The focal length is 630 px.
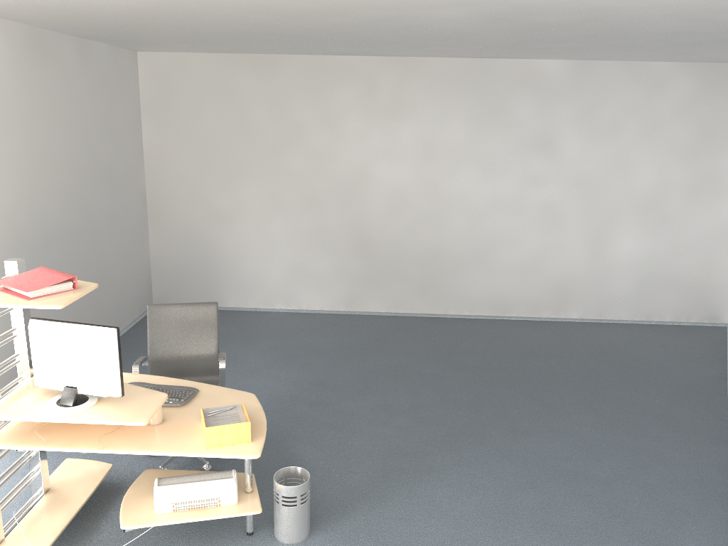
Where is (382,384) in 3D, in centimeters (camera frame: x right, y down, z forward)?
(16, 101, 572)

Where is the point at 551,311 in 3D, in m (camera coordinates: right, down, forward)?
(2.26, 0.46, 7.60)

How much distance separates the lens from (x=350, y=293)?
25.1 ft

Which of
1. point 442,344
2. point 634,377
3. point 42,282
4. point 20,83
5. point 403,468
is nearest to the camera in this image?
point 42,282

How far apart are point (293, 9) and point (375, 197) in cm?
359

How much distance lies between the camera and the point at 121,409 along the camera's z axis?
3.21 meters

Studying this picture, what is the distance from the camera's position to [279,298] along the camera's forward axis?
770cm

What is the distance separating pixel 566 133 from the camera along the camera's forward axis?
23.3 feet

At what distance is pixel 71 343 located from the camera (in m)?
3.19

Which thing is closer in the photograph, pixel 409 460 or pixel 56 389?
pixel 56 389

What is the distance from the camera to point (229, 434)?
318 centimetres

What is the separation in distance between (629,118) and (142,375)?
5.81 m

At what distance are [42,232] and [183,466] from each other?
2357 mm

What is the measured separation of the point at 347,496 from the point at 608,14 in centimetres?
340

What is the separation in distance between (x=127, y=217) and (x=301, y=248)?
1969 millimetres

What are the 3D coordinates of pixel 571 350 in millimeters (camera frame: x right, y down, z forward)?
(2182, 820, 6638)

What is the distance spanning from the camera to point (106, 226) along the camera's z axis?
21.1 feet

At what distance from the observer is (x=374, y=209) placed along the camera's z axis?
738cm

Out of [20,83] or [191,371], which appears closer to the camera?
[191,371]

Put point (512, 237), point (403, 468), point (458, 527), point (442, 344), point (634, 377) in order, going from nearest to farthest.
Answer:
point (458, 527), point (403, 468), point (634, 377), point (442, 344), point (512, 237)

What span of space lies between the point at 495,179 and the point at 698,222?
7.86 feet

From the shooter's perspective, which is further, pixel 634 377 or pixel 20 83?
pixel 634 377

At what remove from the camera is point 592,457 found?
456 centimetres
